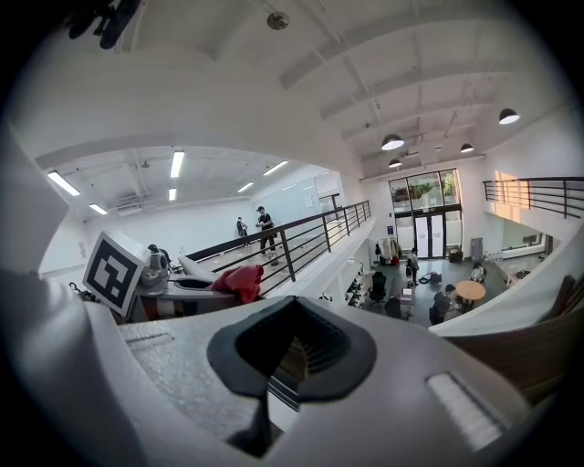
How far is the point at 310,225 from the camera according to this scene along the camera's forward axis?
5.44m

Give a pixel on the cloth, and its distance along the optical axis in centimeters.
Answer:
(240, 281), 17.4 centimeters

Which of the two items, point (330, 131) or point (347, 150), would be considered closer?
point (330, 131)

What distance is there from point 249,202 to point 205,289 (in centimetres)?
782.5

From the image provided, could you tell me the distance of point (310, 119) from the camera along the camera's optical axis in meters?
2.71

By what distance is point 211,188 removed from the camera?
5895 mm

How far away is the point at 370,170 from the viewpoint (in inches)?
238.41

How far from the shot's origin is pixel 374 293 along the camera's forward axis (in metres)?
4.12

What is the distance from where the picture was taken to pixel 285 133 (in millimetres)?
2126

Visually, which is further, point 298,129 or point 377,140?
point 377,140

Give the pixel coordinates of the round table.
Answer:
[470,290]

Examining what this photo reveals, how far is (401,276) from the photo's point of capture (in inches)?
195.91

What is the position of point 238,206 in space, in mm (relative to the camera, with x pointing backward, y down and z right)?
(-7114, -1228, -3194)

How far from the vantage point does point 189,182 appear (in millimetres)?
4927

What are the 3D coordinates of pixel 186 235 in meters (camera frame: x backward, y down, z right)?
(-5.233, 0.301, -4.984)

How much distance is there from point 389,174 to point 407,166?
1.01 meters

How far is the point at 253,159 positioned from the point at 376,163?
5.64 meters

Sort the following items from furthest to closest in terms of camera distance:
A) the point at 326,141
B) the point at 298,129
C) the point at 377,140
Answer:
the point at 377,140, the point at 326,141, the point at 298,129

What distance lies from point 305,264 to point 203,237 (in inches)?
224.53
